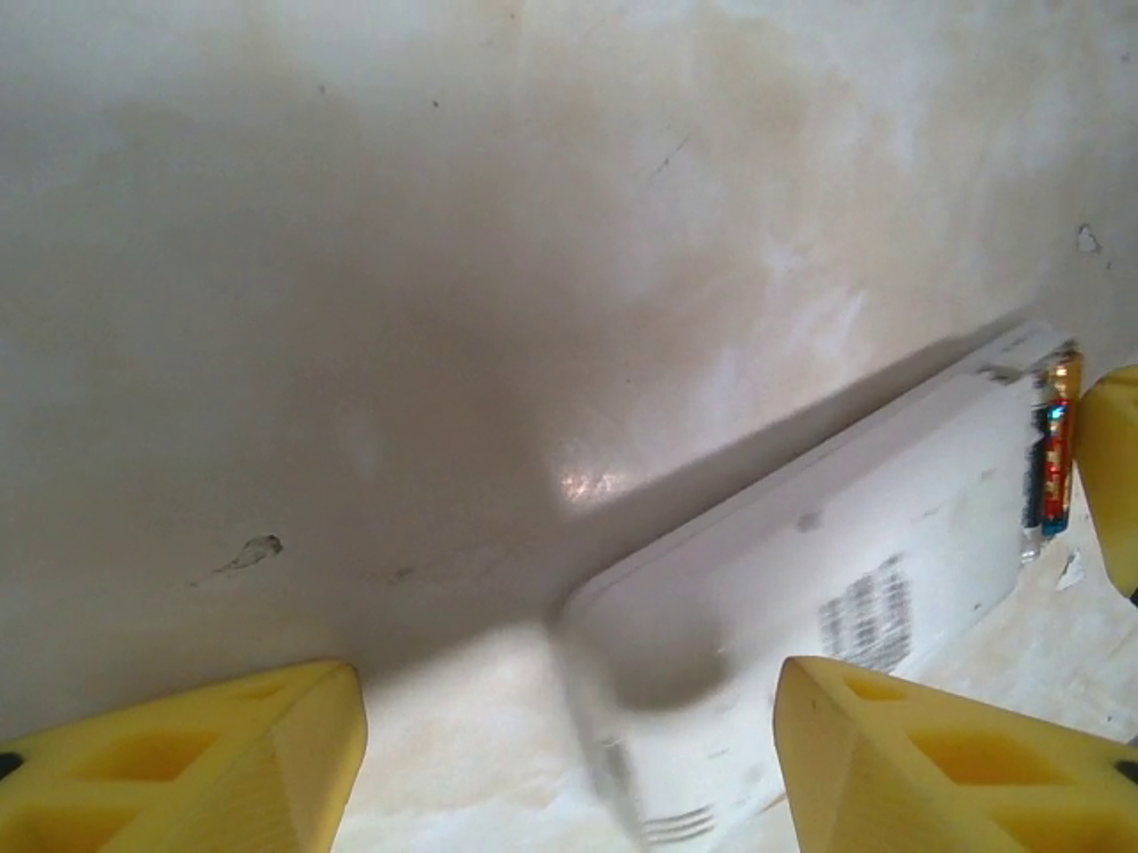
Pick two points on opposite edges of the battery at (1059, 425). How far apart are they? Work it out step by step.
Physical size: about 4.0 cm
Endpoints: (1051, 536), (1066, 351)
Size in the image = sqrt((1066 - 1051)^2 + (536 - 351)^2) = 186 px
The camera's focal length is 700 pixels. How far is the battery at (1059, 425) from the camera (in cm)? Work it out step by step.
Distance = focal length * physical size / size in the image = 700 * 4.0 / 186 = 15.1 cm
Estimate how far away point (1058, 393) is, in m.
0.138
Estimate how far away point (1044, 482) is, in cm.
14.1
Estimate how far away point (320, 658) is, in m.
0.089
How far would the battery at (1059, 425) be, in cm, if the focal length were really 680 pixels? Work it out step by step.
Distance = focal length * physical size / size in the image = 680 * 4.0 / 186 = 14.6 cm
